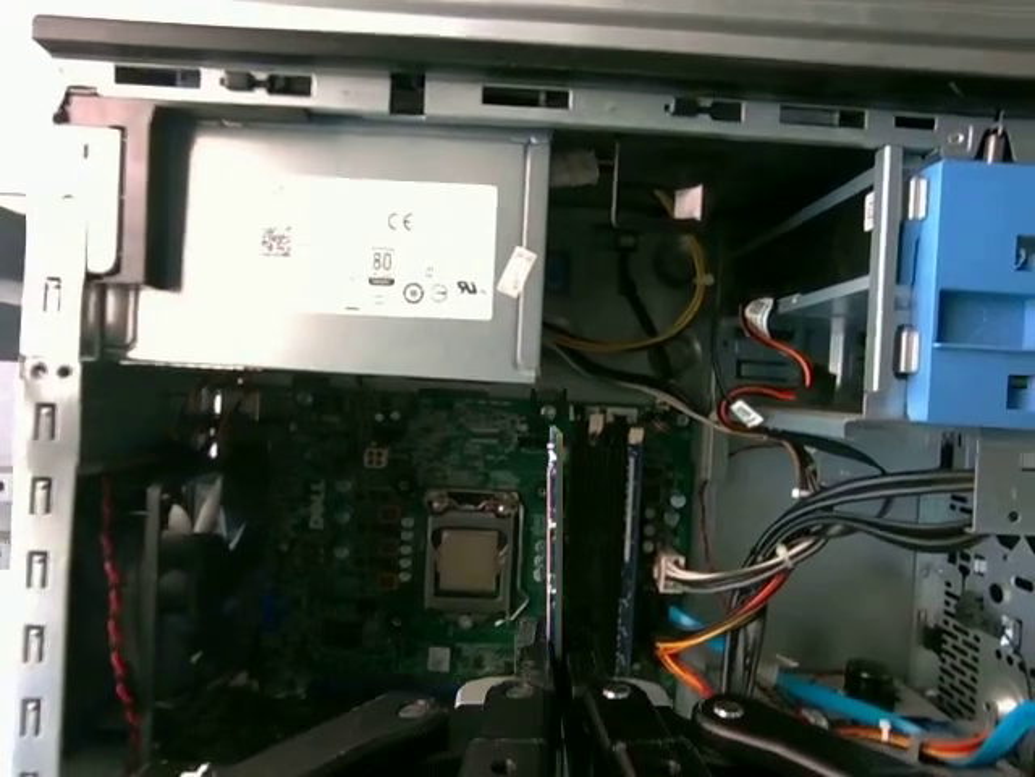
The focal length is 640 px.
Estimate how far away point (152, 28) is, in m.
0.188
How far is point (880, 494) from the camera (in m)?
0.272
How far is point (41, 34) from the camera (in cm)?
18.7
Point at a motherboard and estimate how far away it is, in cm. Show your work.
Position in the image: (414, 562)
Opposite edges: (276, 538), (652, 552)
Size in pixels = √((652 - 276)² + (552 - 538)²) = 376 px
Actual size ≈ 20.2 cm
Depth = focal length · actual size / size in pixels = 640 · 20.2 / 376 = 34.4 cm
